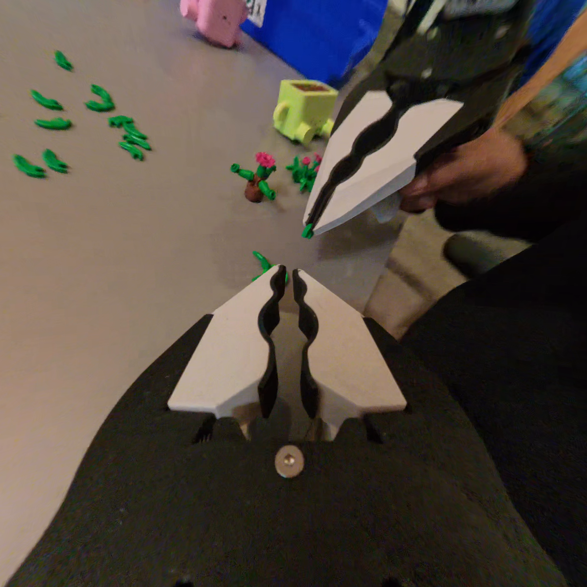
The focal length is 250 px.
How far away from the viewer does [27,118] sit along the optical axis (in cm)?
16.5

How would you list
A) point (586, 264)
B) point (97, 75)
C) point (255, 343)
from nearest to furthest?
1. point (255, 343)
2. point (586, 264)
3. point (97, 75)

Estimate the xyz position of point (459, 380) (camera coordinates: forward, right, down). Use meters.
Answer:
(0.165, 0.111, 0.059)

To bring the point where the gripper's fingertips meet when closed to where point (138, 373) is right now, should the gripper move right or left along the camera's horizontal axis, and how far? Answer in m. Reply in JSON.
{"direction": "left", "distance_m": 0.080}

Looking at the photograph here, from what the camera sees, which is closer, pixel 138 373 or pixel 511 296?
pixel 138 373

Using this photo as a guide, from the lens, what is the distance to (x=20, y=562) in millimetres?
89

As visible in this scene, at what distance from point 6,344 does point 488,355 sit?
0.267 metres

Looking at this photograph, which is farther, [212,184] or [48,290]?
[212,184]

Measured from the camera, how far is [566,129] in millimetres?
3091

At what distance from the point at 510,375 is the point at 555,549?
3.06 inches

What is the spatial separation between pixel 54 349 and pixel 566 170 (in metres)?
0.371

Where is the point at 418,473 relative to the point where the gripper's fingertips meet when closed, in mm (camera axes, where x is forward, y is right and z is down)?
(-104, 25, 50)

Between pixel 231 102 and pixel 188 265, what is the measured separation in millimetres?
212

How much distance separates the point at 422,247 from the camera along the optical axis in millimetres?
1513

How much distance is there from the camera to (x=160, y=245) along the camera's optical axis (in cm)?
16.2

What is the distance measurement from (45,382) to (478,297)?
28.3cm

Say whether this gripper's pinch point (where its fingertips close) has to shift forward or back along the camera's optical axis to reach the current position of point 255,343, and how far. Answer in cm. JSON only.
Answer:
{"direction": "back", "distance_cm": 6.9}

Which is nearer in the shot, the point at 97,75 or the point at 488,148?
the point at 488,148

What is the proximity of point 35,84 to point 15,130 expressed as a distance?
0.052 m

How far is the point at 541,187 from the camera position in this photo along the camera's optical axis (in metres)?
0.206

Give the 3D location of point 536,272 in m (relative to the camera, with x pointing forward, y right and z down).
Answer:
(0.186, 0.183, -0.016)

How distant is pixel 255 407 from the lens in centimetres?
7.0

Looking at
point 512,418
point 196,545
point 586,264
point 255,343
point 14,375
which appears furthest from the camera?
point 586,264

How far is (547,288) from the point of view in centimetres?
17.1

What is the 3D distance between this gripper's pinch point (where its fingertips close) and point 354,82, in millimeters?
464

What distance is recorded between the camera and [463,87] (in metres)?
0.137

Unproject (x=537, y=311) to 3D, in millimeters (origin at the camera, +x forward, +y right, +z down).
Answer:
(165, 164, 12)
